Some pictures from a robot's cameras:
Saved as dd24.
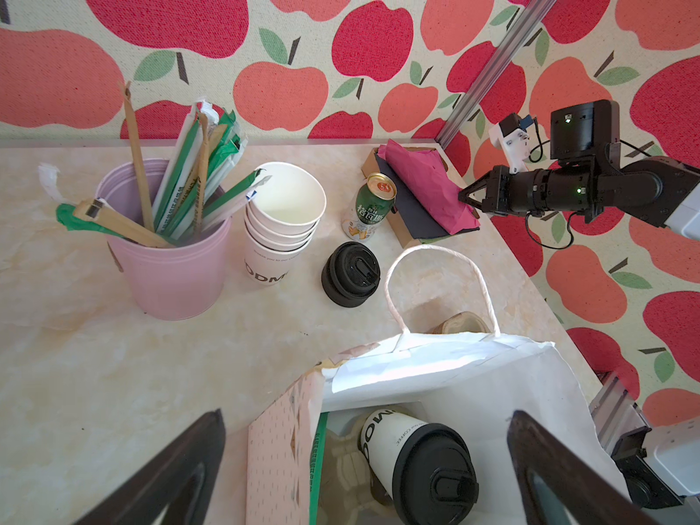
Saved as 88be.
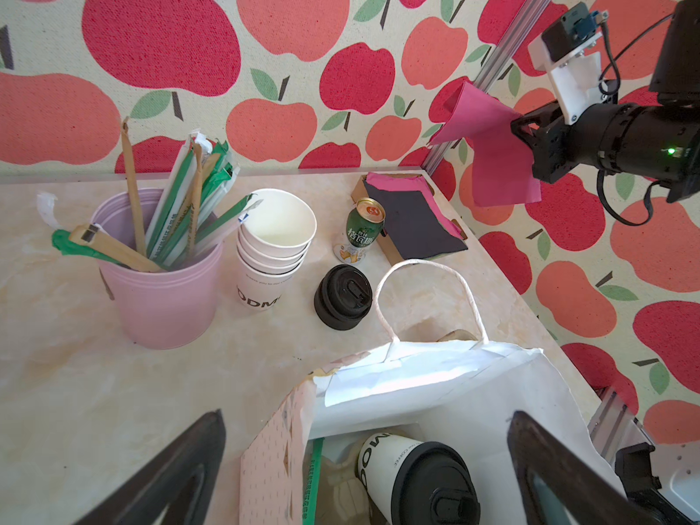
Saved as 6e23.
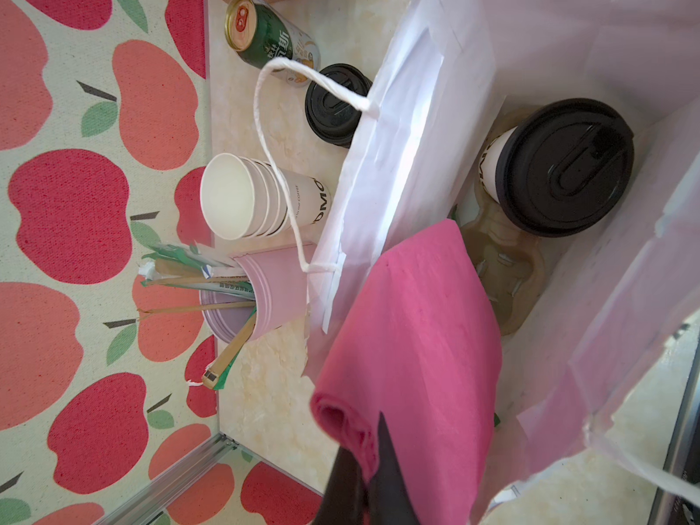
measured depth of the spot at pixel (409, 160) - 0.165 m.
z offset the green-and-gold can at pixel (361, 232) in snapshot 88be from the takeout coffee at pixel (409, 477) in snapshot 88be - 0.228 m.
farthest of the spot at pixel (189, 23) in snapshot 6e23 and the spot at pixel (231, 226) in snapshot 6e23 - The spot at pixel (189, 23) in snapshot 6e23.
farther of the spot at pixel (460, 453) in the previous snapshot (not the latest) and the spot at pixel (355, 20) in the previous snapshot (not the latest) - The spot at pixel (355, 20) in the previous snapshot (not the latest).
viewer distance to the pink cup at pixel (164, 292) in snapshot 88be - 0.291 m.
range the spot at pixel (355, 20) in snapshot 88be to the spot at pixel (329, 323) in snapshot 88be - 0.494 m.
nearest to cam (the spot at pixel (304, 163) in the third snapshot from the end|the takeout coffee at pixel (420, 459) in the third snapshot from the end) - The takeout coffee at pixel (420, 459) in the third snapshot from the end.
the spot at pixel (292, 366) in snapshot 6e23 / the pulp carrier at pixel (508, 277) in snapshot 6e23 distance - 0.392 m.
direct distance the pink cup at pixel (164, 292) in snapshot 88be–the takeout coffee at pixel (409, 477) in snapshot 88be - 0.281 m.
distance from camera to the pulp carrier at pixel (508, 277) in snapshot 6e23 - 0.320 m.
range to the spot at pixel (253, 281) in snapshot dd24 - 0.446 m.
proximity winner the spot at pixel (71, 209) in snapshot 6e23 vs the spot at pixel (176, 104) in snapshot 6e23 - The spot at pixel (71, 209) in snapshot 6e23.
